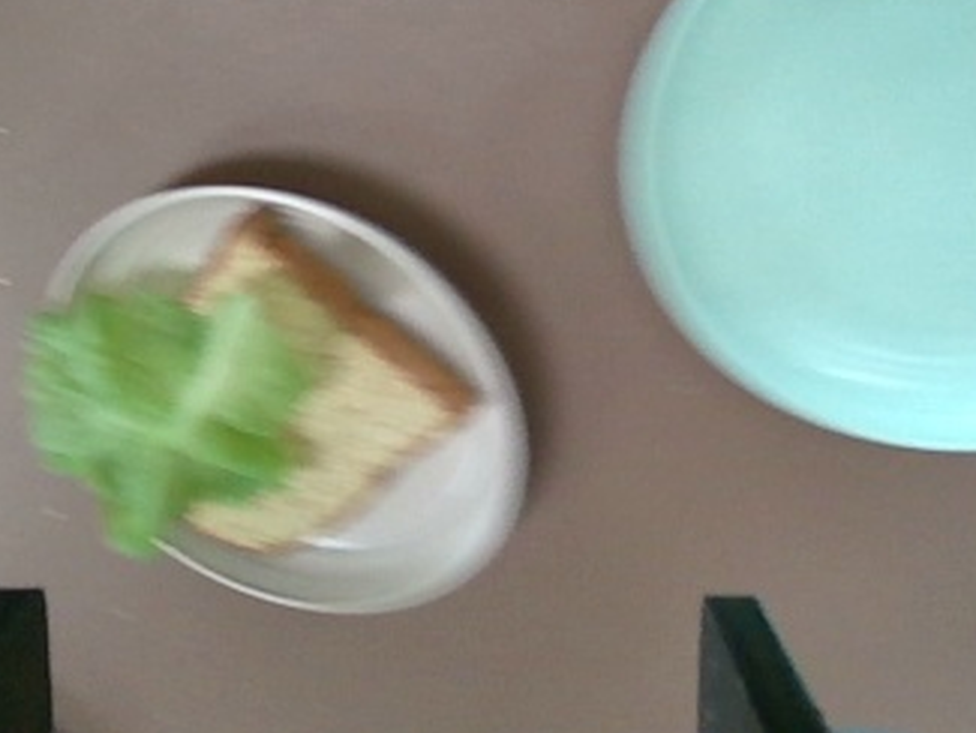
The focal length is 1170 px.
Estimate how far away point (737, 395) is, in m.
0.427
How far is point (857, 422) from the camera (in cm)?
39.3
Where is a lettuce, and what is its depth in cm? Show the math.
Pixel: (166, 401)
Edges: (114, 294), (225, 501)
Size in pixels = sqrt((225 - 114)^2 + (501 - 294)^2) = 235 px
Actual size ≈ 9.4 cm
Depth = focal length * actual size / size in pixels = 1170 * 9.4 / 235 = 46.8 cm
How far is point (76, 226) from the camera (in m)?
0.477
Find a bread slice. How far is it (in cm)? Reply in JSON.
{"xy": [385, 395], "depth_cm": 44.2}
